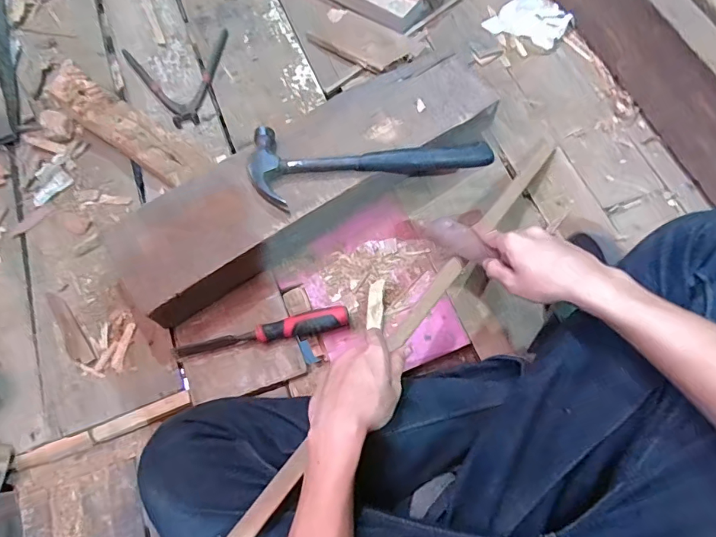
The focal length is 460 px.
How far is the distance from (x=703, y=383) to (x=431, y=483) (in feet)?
0.86

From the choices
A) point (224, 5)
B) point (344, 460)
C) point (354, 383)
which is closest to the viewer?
point (344, 460)

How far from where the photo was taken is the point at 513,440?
45.6cm

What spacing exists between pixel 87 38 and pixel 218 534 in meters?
0.92

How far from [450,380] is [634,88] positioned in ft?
1.98

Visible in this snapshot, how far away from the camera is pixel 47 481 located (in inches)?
22.99

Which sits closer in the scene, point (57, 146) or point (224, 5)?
point (57, 146)

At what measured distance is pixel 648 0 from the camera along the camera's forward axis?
68.6 cm

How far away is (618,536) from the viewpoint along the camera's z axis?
0.38 meters

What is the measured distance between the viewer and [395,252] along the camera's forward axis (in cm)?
68.1

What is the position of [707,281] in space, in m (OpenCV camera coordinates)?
(0.314, 0.012, 0.412)

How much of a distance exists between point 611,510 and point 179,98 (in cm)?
83.6

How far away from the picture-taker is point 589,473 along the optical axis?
42.8cm

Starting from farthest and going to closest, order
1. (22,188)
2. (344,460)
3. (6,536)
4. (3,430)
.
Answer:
(22,188)
(3,430)
(6,536)
(344,460)

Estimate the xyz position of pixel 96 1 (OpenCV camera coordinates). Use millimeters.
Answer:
(-526, -537, 918)

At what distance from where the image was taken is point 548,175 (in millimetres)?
722

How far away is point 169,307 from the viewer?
58.0 cm

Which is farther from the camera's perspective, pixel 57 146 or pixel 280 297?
pixel 57 146

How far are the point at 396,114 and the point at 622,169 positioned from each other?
0.37 metres

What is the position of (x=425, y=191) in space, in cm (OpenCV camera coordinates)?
(10.5, -12.0, 71.4)

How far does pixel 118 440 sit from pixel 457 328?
478 millimetres

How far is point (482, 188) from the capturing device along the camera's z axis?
712 mm

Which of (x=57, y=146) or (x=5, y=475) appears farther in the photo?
(x=57, y=146)
